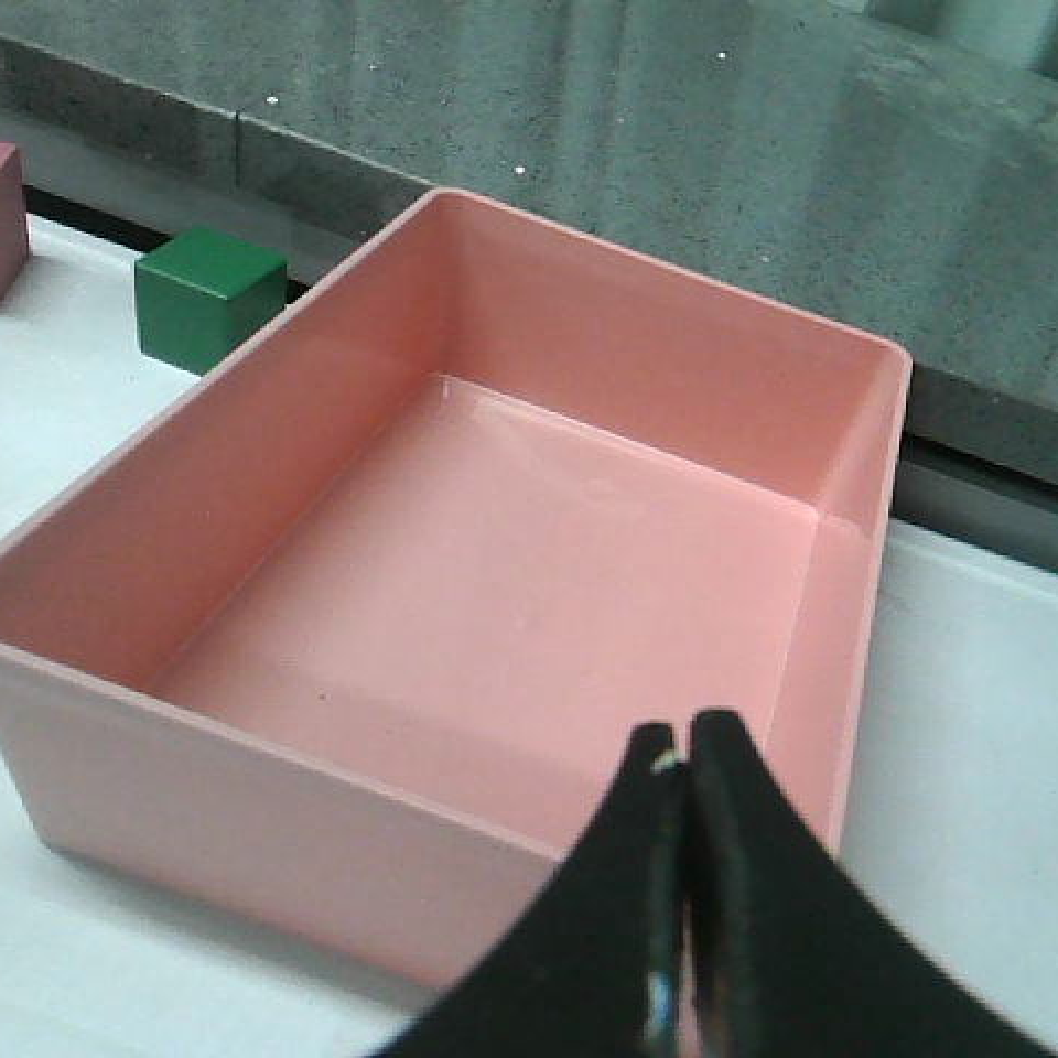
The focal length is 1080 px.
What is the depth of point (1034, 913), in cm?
41.3
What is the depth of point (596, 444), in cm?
55.7
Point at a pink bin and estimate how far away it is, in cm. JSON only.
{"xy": [536, 490], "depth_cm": 51.7}
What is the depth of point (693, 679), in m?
0.45
